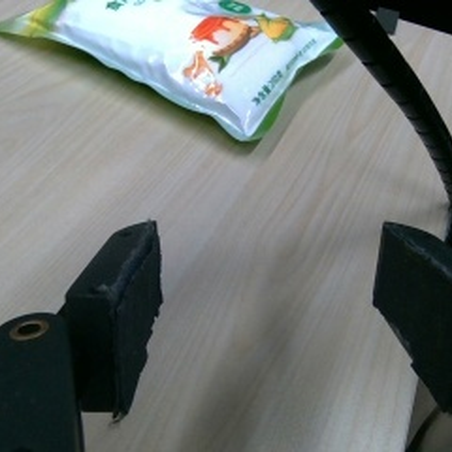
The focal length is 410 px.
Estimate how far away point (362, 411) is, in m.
0.15
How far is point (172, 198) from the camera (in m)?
0.21
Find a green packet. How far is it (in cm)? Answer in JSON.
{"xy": [217, 51], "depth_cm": 25.4}
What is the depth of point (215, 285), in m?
0.18
